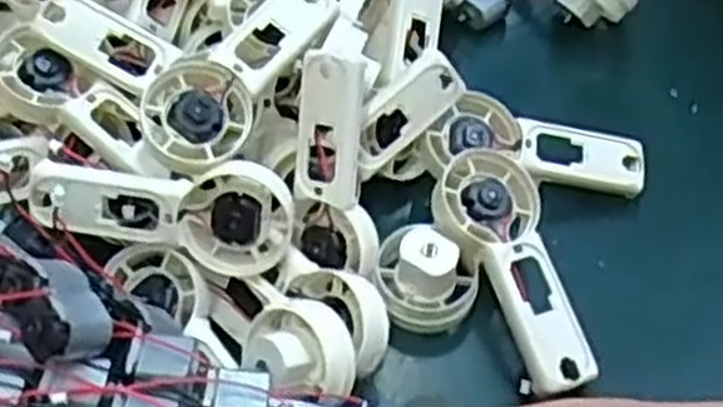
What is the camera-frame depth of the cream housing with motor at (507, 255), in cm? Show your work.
Edge pixels: (458, 155), (589, 384)
True size across the view ≈ 9.9 cm
Size in the image = √((589 - 458)² + (384 - 155)²) = 264 px
Focal length ≈ 970 px
Depth = focal length × true size / size in the image = 970 × 9.9 / 264 = 36.4 cm
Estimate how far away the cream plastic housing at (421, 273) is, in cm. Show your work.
Edge pixels: (427, 224), (427, 334)
True size across the view ≈ 4.1 cm
Size in the image = 334 - 224 = 110 px
Depth = focal length × true size / size in the image = 970 × 4.1 / 110 = 36.2 cm
